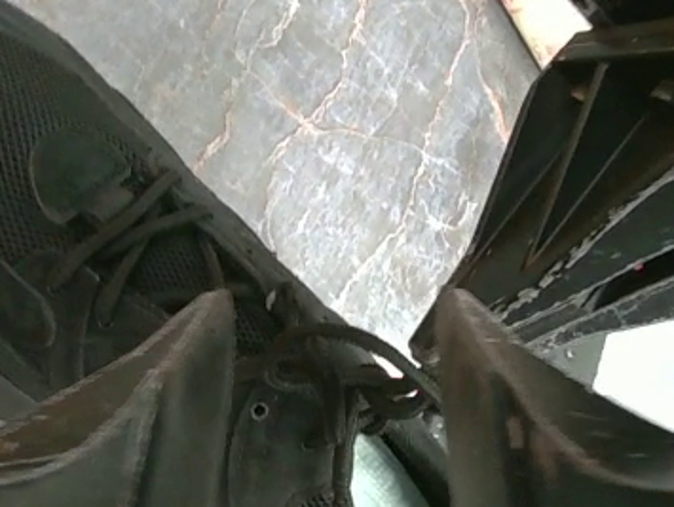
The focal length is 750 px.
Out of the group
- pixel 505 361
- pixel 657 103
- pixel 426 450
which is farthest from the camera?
pixel 426 450

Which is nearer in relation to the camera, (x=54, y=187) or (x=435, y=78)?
(x=54, y=187)

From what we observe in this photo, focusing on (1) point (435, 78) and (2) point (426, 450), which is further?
(1) point (435, 78)

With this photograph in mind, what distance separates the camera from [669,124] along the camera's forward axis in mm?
153

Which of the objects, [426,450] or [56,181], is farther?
[426,450]

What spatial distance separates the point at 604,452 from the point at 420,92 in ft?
1.153

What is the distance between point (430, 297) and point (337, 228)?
6.9 cm

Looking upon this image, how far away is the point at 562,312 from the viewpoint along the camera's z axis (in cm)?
15.5

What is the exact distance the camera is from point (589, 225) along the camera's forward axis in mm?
146

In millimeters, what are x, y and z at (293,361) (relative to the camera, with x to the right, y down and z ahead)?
(-11, 28, 194)

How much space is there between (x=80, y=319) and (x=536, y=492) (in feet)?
0.454

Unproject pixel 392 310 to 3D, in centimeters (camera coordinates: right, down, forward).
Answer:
(2.7, 2.8, 36.9)

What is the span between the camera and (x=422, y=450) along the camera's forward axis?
9.58 inches

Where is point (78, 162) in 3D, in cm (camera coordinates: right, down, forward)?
(-6.8, -2.4, 19.4)

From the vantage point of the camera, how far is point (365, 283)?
14.15 inches

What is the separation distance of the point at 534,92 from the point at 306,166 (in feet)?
0.585

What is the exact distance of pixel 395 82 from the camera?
396 millimetres

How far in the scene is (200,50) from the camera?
1.034ft

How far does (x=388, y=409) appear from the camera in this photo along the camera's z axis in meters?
0.193

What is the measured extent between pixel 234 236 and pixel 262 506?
73 mm

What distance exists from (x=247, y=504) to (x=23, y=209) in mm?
95

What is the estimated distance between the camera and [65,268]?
183mm

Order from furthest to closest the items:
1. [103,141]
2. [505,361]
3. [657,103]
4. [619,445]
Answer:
[103,141] → [657,103] → [505,361] → [619,445]
